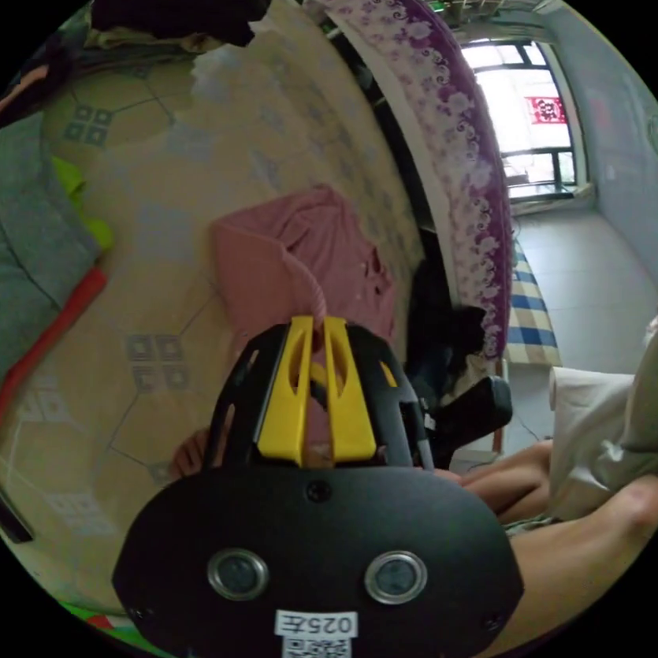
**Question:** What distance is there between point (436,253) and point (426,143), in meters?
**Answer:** 0.568m

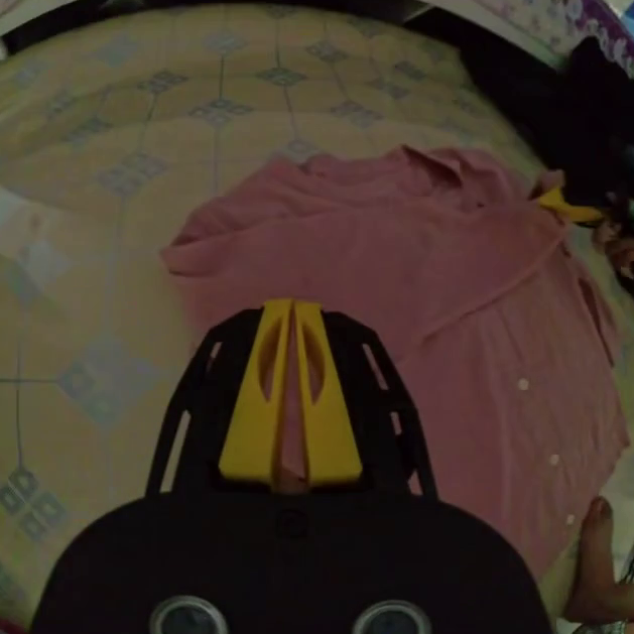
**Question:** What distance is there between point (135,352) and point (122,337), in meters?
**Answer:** 0.019m

